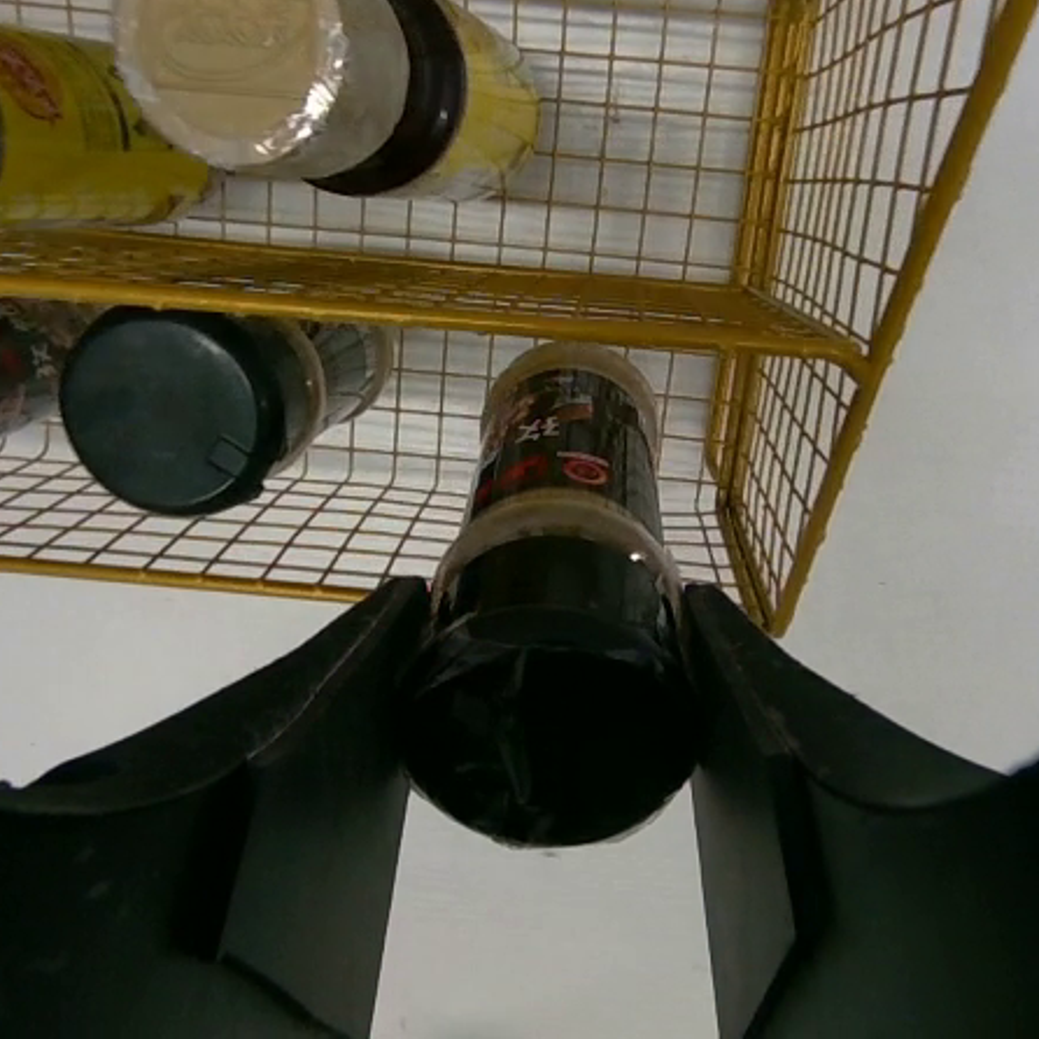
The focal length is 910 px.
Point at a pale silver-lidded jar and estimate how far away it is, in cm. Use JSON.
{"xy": [262, 15], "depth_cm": 10.4}
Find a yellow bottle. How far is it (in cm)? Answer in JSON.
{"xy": [64, 143], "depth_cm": 17.5}
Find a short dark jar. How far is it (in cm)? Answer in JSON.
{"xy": [553, 504], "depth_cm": 13.0}
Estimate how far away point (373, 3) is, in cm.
11.8
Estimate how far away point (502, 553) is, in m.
0.121
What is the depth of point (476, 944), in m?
0.387
